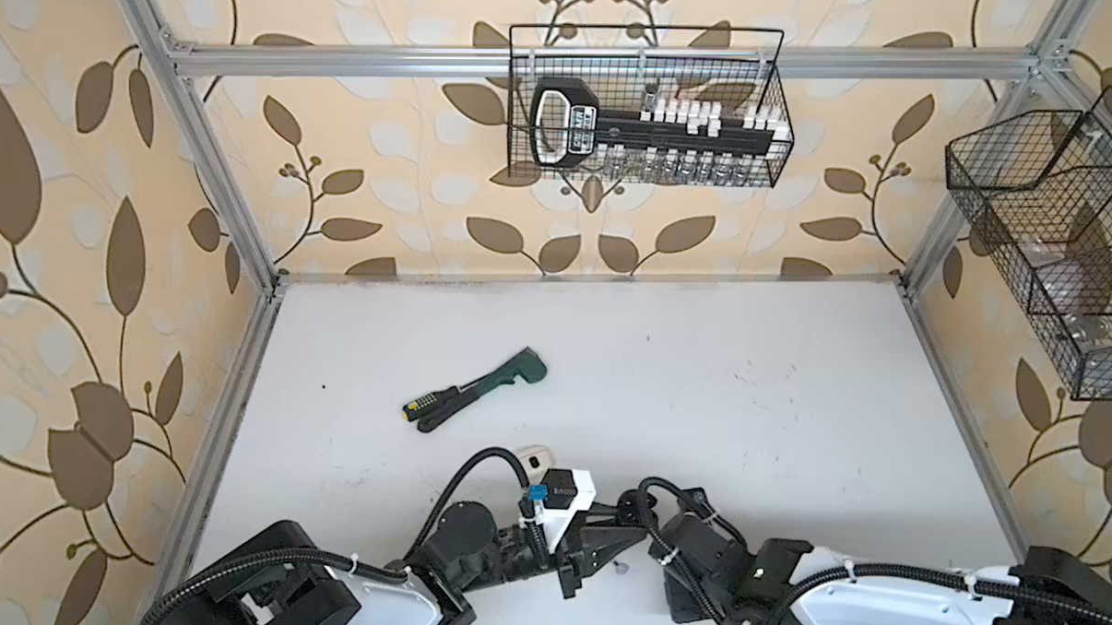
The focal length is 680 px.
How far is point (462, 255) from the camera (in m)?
1.22
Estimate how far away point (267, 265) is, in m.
1.24
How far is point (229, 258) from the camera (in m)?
1.16
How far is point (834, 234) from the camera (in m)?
1.19
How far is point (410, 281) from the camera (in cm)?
123.2
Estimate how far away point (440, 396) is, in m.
1.05
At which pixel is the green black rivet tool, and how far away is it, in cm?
(527, 368), 108.6 cm
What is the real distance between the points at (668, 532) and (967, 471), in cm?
55.1
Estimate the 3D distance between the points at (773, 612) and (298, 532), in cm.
40.1
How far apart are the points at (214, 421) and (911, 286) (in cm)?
123.5
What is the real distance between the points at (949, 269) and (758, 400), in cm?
44.7
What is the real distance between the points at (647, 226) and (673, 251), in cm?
7.8
